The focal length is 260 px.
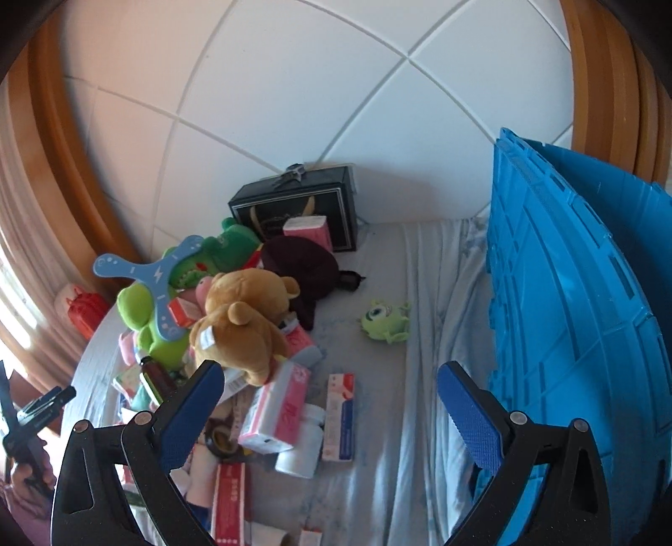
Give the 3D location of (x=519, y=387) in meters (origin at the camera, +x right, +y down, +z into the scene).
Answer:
(0.159, 0.088, 0.170)

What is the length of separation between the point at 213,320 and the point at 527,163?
391mm

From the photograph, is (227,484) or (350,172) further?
(350,172)

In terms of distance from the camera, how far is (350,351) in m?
0.430

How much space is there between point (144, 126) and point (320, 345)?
0.751m

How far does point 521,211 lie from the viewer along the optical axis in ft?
0.689

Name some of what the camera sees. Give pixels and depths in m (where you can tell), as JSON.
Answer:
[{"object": "blue crate", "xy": [579, 318]}, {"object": "wall", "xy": [293, 92], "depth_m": 0.455}]

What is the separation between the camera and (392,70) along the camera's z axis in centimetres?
40.2

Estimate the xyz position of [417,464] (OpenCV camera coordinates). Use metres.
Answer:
(0.109, 0.236, 0.271)

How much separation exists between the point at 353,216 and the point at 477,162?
34.9 centimetres

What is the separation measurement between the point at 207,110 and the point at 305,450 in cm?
72.1

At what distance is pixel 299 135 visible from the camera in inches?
20.92

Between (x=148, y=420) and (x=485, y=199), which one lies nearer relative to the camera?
(x=148, y=420)

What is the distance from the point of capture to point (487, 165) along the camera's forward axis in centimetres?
52.3

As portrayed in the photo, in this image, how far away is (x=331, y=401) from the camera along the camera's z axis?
34.9 cm

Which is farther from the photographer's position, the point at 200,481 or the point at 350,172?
the point at 350,172

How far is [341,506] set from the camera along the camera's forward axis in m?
0.249

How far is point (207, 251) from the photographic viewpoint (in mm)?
500
